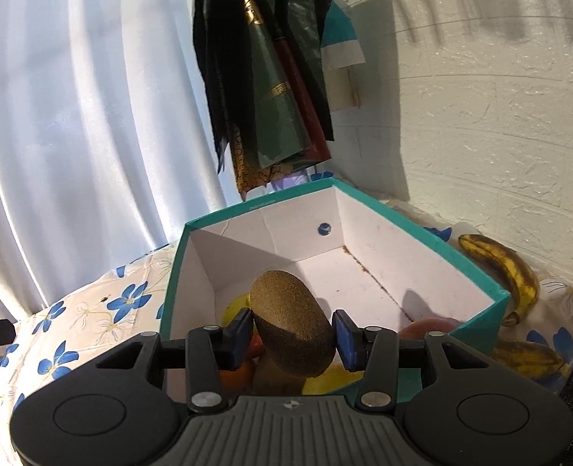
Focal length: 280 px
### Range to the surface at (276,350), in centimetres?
12.6 centimeters

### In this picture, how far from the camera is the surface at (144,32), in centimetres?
42.7 centimeters

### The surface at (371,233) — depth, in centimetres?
31.5 centimeters

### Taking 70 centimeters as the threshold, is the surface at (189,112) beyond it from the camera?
no

